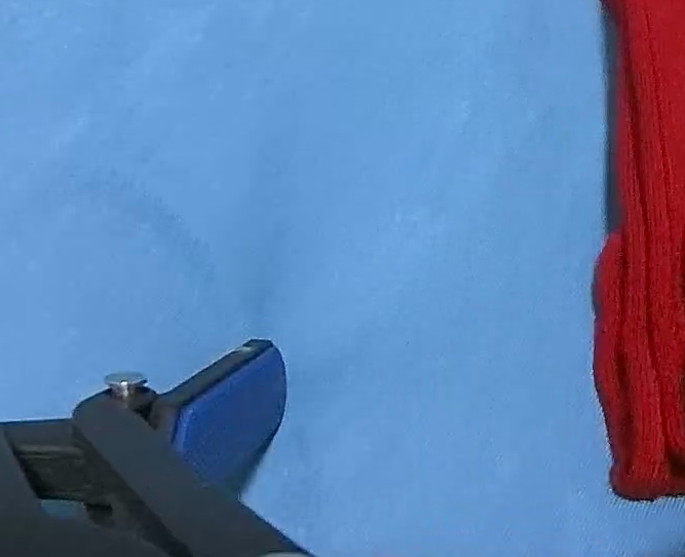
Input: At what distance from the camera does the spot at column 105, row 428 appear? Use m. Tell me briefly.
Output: Estimated at 0.097 metres.
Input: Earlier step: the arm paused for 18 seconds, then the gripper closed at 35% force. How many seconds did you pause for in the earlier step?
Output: I paused for 18 seconds.
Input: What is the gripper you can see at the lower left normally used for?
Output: It is normally used for grasping and holding objects so they can be moved.
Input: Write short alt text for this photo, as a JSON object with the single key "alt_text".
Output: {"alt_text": "A dark gripper with a blue pad over a light blue surface, with a red ribbed knit item at the right edge"}
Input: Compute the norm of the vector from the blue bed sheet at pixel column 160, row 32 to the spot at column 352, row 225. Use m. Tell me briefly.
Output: About 0.083 metres, straight-line.
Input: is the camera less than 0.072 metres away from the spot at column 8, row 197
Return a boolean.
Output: false
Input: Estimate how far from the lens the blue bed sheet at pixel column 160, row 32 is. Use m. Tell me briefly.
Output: Depth: 0.195 metres.
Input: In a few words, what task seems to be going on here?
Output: Probably handling a red knit item
